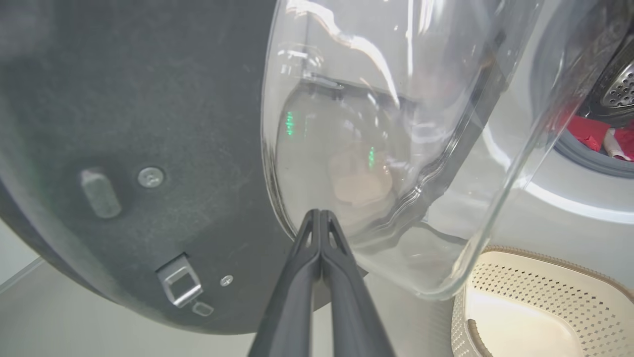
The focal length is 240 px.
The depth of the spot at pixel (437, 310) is 46.5 cm.
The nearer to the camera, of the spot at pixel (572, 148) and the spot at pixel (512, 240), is the spot at pixel (572, 148).
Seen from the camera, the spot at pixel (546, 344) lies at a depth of 40.2 cm.
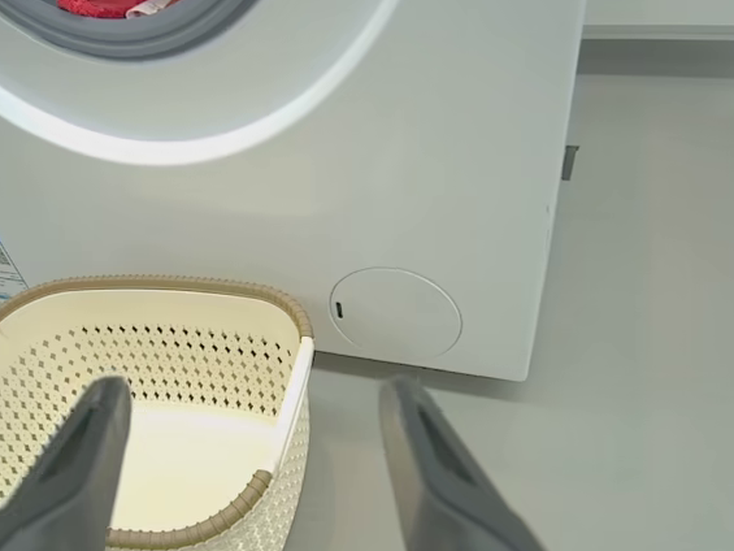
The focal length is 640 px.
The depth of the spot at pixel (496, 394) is 54.5 cm.
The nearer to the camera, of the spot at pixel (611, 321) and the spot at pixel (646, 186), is the spot at pixel (611, 321).
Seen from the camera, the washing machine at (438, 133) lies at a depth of 40.1 cm.
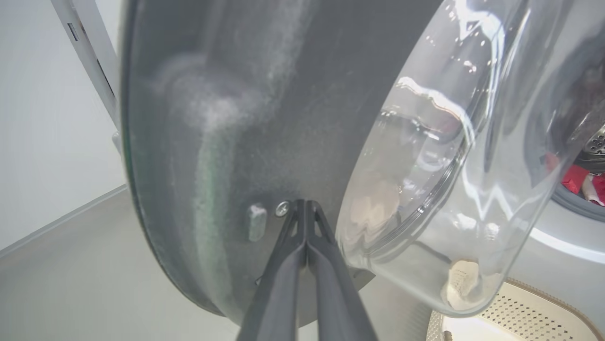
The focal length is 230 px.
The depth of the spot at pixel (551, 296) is 38.2 cm.
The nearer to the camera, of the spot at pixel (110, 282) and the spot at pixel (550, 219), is the spot at pixel (550, 219).
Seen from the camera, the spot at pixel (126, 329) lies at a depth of 43.1 cm.
